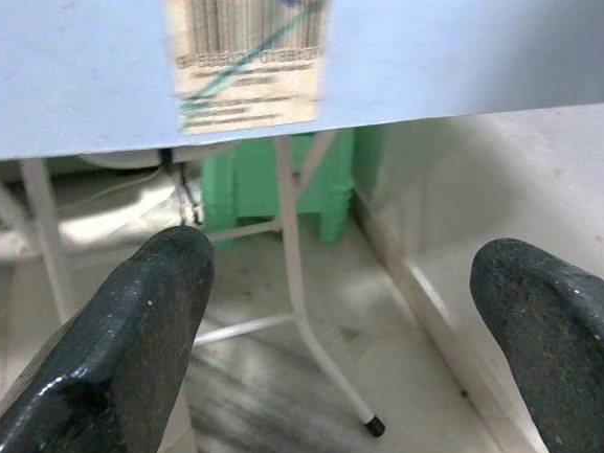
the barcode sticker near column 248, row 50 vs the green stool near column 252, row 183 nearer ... barcode sticker
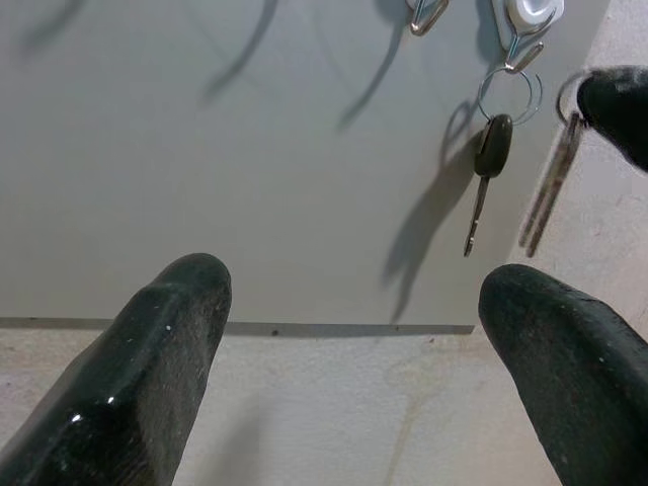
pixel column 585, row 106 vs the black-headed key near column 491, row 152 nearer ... pixel column 585, row 106
